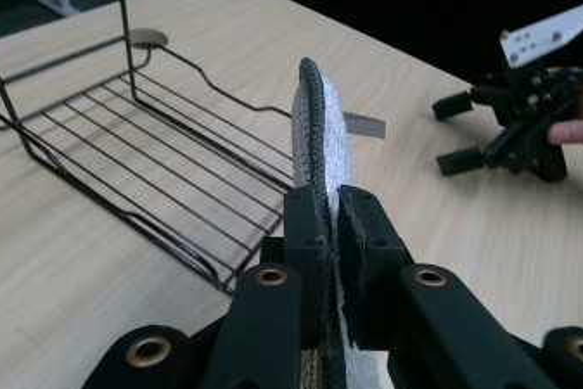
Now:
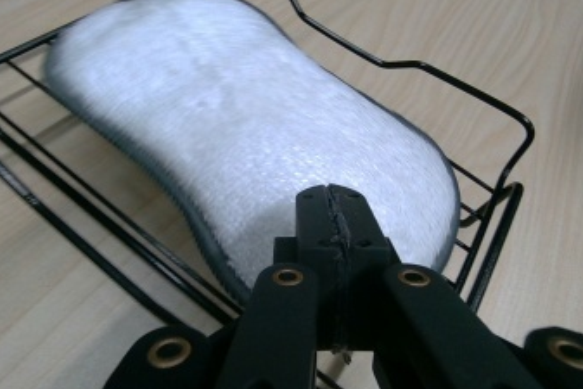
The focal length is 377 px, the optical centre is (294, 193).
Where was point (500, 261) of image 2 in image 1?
hidden
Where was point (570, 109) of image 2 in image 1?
[399, 136]
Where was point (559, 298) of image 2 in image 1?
hidden
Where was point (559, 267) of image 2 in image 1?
hidden
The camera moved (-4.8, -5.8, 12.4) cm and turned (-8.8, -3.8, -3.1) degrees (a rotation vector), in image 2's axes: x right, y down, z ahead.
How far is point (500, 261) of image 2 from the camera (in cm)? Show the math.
Same point in image 1: hidden, so can't triangulate
Estimated depth ≈ 18.4 cm
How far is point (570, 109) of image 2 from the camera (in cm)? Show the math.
Same point in image 1: (399, 136)
Lens distortion: small
With the camera's turn undone = (399, 136) rotated by (8.8, 3.8, 3.1) degrees = (436, 80)
Parallax in x = 436 - 570 = -134 px
Pixels from centre = 436 - 294 = 142 px
Depth = (focal length · move right - pixels from centre · move ahead) / parallax = (377 · (-4.8) - 142 · 12.4) / (-134) = (-1809.6 - 1760.8) / (-134) = -3570.4 / (-134) = 26.6 cm
